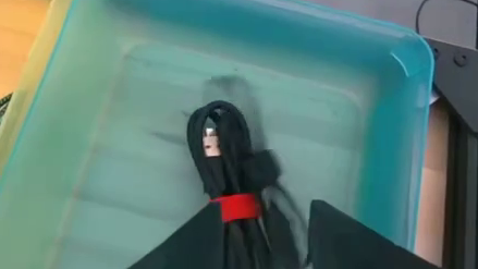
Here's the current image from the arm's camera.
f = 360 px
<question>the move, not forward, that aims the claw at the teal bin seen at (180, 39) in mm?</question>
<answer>The move is 48 mm left and 46 mm up.</answer>
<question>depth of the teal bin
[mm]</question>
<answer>It's 239 mm away.</answer>
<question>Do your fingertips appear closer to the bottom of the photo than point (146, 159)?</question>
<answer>Yes.</answer>
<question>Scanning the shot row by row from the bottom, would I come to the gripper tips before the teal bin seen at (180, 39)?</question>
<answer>Yes.</answer>
